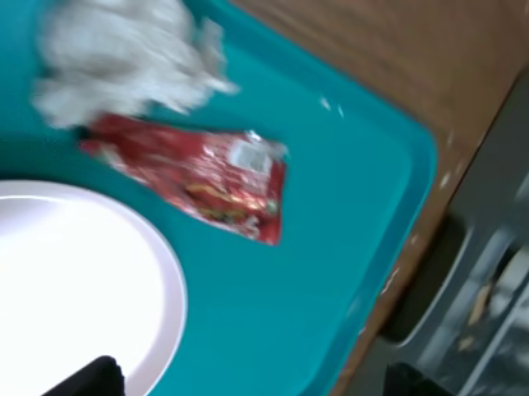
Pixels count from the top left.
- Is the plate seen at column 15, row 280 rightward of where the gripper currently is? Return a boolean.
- false
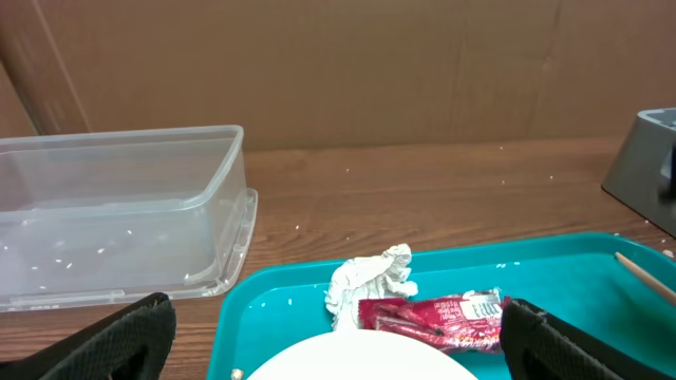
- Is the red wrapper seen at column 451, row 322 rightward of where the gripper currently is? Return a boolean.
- true
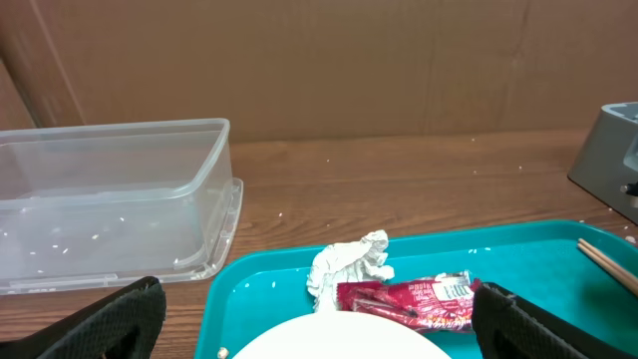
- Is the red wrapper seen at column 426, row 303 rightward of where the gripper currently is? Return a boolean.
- true
